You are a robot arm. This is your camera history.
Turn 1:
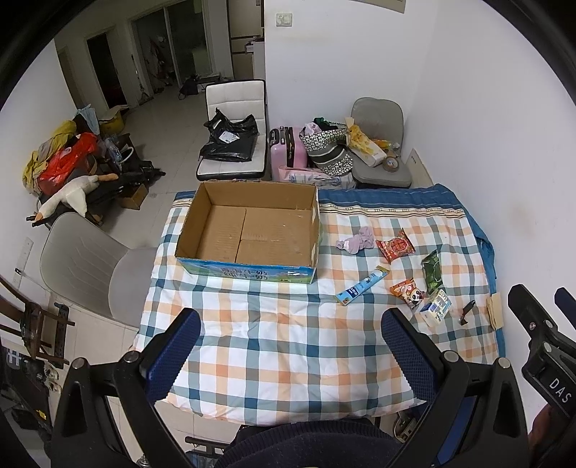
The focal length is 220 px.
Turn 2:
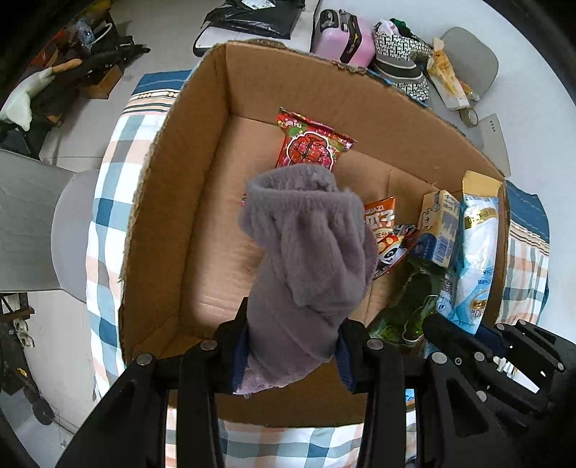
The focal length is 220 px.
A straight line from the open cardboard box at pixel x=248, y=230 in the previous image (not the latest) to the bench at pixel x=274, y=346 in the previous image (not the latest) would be 1.1 ft long.
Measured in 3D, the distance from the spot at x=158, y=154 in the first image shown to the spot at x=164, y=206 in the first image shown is 2.9 ft.
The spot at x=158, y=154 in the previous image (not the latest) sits 6.6 ft from the camera.
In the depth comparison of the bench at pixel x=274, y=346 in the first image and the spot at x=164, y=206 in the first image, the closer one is the bench at pixel x=274, y=346 in the first image.
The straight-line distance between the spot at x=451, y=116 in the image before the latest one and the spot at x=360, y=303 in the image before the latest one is 3.3 ft.
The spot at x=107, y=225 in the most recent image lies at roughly 0.6 ft from the camera.
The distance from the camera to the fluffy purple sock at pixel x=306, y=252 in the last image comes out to 0.2 ft.
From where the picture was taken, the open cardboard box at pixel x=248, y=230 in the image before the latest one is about 2.1 ft away.
